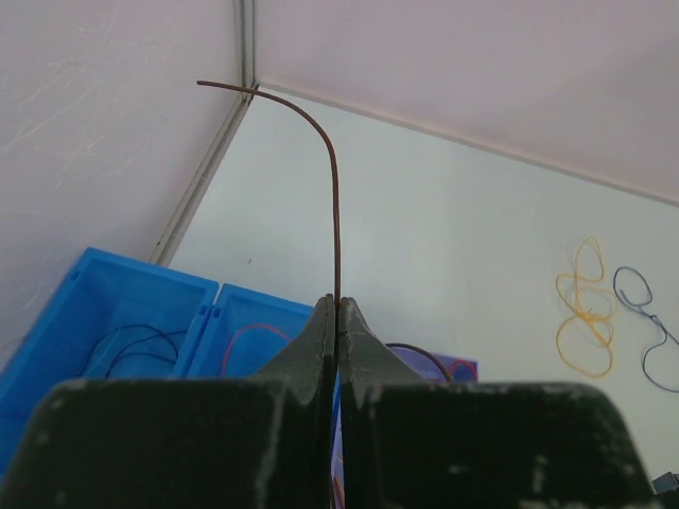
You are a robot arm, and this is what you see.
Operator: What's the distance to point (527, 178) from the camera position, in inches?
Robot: It's 31.5 in away.
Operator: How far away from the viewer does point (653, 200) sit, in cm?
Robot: Roughly 83.6 cm from the viewpoint.
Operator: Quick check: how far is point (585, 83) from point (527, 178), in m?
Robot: Approximately 0.184 m.
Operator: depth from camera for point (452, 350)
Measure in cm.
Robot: The camera is 59.1 cm from point (452, 350).
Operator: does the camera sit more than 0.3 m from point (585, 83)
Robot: Yes
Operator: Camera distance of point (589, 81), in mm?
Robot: I'd say 692 mm.
